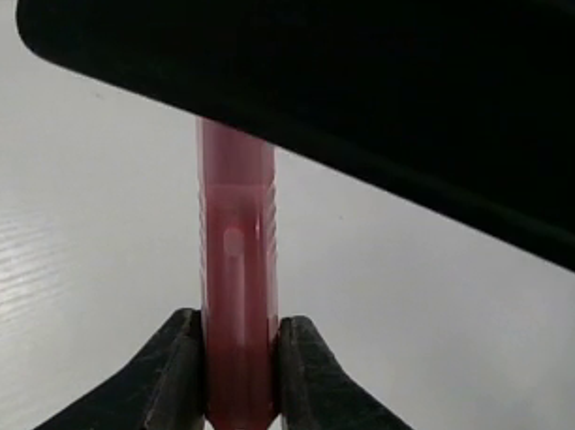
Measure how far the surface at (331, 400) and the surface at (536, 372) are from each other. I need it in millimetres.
507 millimetres
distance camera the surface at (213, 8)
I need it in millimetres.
80 millimetres
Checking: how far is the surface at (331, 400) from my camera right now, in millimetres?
95 millimetres
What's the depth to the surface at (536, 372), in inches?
22 inches
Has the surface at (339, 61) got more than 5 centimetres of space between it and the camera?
yes
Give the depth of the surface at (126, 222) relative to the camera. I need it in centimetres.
37 centimetres
